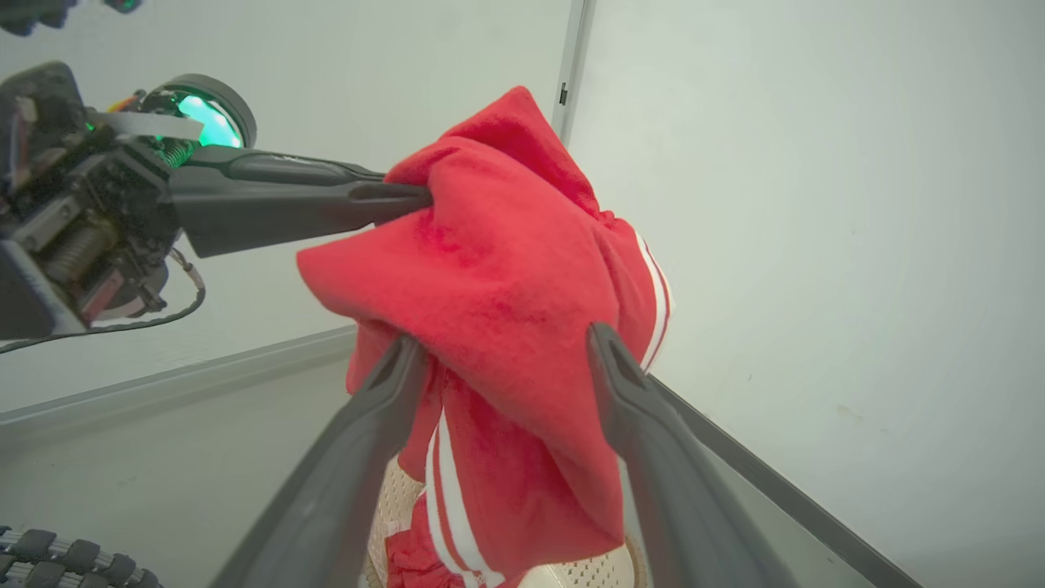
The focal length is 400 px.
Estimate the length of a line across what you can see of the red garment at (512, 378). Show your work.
True size ≈ 15.1 cm
Edge pixels: (441, 137), (567, 560)
Size in pixels = √((567 − 441)² + (560 − 137)²) = 441 px
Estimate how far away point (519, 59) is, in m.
0.634
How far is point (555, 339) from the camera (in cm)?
11.6
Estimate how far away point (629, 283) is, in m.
0.151
